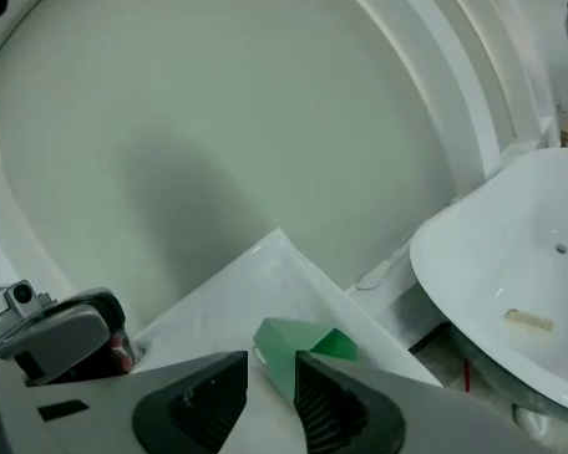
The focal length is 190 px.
the spot at pixel column 168, row 223 depth (from camera):
0.490 m
distance camera to the spot at pixel column 228, row 190:
0.511 m
range to the spot at pixel column 212, row 167:
0.490 m
